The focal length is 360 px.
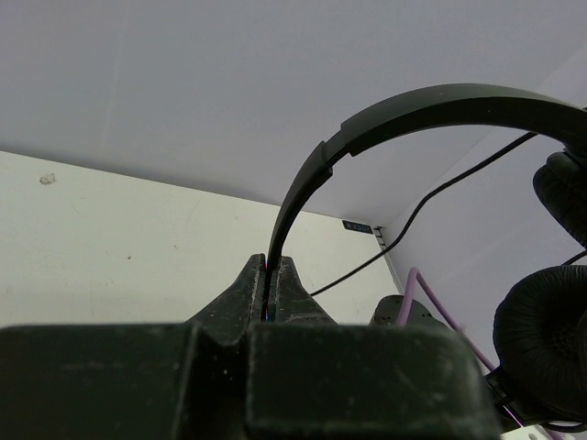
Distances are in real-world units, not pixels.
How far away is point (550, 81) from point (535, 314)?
0.826 metres

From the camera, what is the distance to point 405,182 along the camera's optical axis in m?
0.981

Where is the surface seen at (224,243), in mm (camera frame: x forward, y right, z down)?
(786, -136, 43)

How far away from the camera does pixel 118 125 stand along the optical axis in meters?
0.688

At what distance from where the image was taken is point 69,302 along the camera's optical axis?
0.563 m

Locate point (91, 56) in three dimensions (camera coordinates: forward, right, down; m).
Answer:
(0.578, -0.317, -0.272)

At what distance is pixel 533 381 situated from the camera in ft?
0.530

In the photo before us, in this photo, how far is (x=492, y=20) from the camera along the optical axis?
2.151 ft

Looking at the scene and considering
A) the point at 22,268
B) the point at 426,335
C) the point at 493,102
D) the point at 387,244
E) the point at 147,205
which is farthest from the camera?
the point at 387,244

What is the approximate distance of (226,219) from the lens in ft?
2.730

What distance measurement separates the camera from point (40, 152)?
699 mm

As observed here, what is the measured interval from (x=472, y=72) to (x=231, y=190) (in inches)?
23.18

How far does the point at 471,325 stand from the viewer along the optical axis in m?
0.845

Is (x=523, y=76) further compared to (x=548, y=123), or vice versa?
(x=523, y=76)

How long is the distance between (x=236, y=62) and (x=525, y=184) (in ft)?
2.195

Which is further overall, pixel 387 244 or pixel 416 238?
pixel 387 244

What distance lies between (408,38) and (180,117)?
0.455 meters

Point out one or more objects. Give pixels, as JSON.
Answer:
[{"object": "thin black cord", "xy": [438, 190]}]
